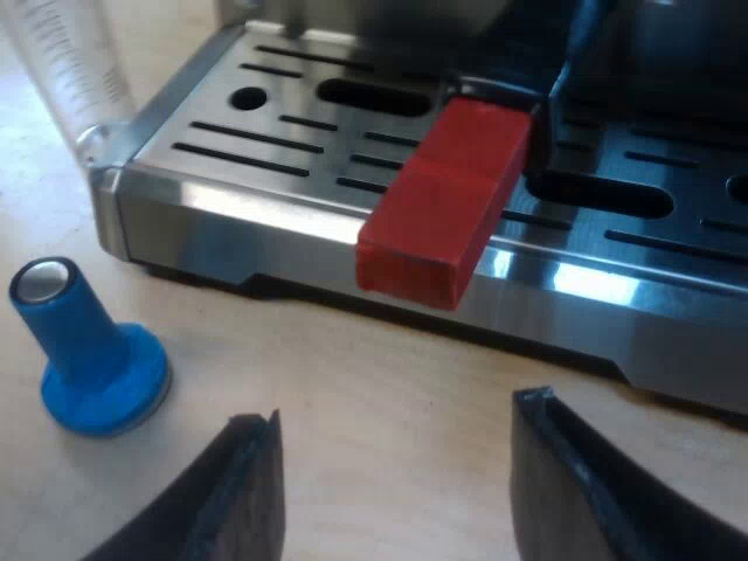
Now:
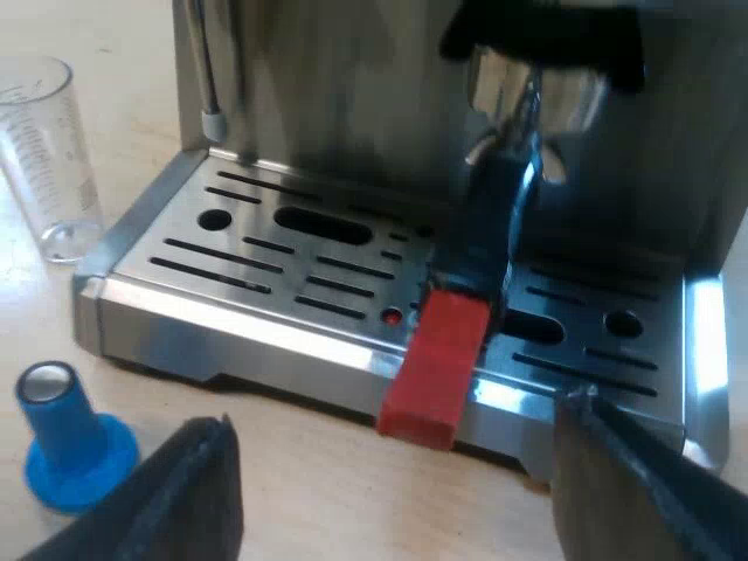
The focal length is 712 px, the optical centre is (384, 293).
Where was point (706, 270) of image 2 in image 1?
out of view
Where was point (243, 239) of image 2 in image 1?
[280, 117]
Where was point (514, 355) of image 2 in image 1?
[608, 233]
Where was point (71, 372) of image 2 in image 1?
[73, 268]
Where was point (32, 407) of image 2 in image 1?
[28, 308]
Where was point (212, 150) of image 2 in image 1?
[250, 23]
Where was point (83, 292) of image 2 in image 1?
[102, 186]
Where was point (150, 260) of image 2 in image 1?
[174, 146]
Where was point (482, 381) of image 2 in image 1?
[561, 265]
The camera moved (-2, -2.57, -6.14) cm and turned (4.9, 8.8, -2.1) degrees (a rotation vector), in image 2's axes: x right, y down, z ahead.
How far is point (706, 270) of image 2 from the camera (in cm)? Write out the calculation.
Same point in image 1: out of view, so can't triangulate
Depth by eye ~ 39.0 cm
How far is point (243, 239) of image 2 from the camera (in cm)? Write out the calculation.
Same point in image 1: (280, 117)
Lens distortion: small
Without the rotation = (280, 117) rotated by (-4.9, -8.8, 2.1) degrees = (173, 170)
Disparity in x = 173 - 243 = -70 px
Pixels from centre = 173 - 384 = -211 px
Depth = (focal length * move right - pixels from centre * move ahead) / disparity = (712 * (-2) - (-211) * (-6.14)) / (-70) = (-1424 - 1295.54) / (-70) = -2719.54 / (-70) = 38.9 cm
